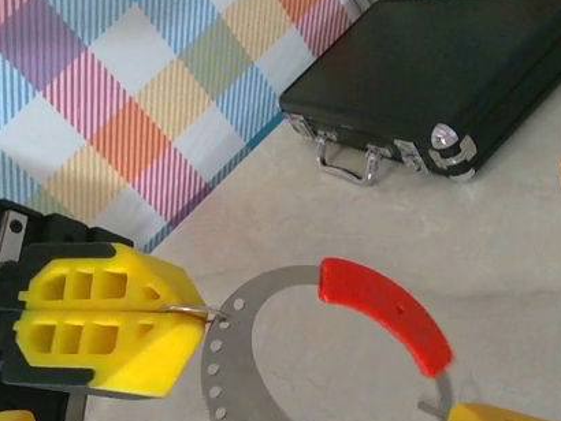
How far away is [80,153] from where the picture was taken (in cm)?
72.5

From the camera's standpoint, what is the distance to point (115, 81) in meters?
0.72

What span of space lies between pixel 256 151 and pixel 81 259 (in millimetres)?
609

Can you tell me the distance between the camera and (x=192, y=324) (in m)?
0.17

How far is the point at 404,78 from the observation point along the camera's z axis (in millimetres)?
561

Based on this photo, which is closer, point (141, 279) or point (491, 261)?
point (141, 279)

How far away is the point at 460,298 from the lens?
16.77 inches

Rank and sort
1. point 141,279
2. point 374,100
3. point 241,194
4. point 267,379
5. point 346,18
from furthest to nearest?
point 346,18 > point 241,194 > point 374,100 > point 267,379 > point 141,279

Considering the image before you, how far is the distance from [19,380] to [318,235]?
423mm

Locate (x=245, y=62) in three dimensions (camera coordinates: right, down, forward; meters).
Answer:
(-0.054, -0.223, 0.818)

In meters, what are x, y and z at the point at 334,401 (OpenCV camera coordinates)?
(0.042, 0.150, 0.420)

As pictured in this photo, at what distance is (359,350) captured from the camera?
1.450 ft

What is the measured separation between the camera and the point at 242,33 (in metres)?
0.80

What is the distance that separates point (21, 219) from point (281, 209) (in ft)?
1.45

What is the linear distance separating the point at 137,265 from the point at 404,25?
0.55 metres

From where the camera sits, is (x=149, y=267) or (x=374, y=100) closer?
(x=149, y=267)

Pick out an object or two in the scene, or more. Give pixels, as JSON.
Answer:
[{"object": "keyring", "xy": [220, 384]}]

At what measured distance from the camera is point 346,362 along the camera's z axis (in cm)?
44.0
